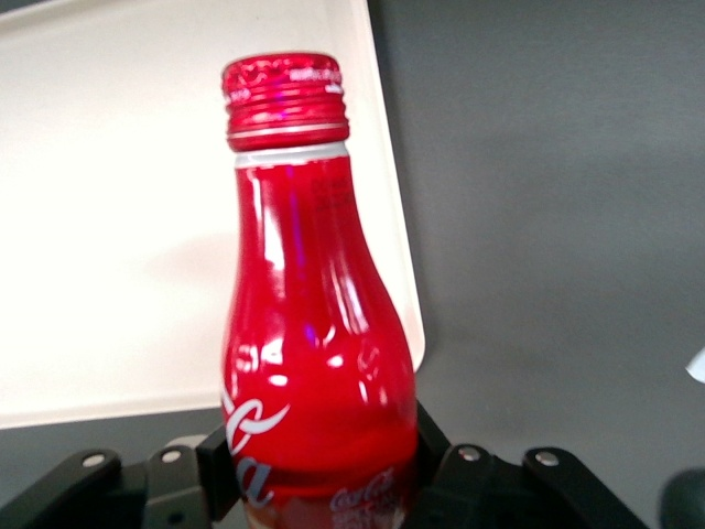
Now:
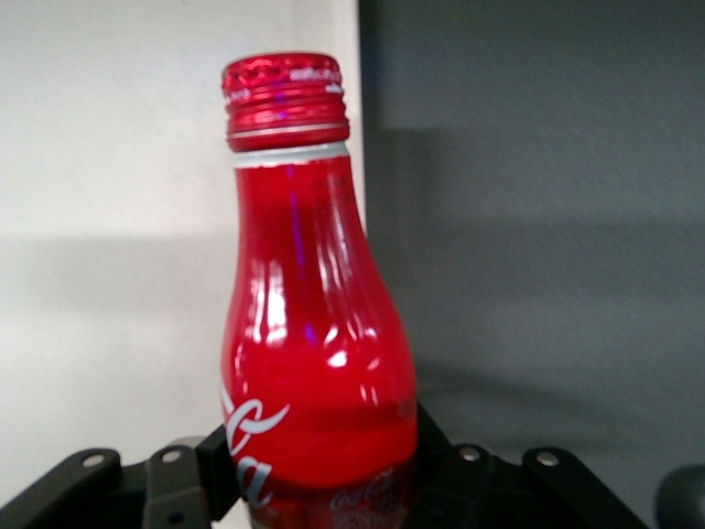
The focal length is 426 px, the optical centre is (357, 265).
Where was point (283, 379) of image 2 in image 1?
moved
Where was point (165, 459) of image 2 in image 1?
on the gripper
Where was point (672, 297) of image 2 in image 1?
[600, 162]
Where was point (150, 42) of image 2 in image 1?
[233, 47]
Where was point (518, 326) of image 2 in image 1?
[497, 198]
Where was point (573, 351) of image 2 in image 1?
[536, 209]
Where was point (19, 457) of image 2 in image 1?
[189, 330]
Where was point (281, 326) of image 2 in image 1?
moved
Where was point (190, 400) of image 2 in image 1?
hidden
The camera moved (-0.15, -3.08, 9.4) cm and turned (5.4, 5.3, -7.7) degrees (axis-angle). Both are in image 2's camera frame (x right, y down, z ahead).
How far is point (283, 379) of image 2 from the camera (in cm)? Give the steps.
In image 1: it moved, so can't triangulate
Depth ≈ 9.8 cm
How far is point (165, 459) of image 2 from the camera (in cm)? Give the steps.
In image 1: it moves with the camera, so can't triangulate
Depth ≈ 10.1 cm
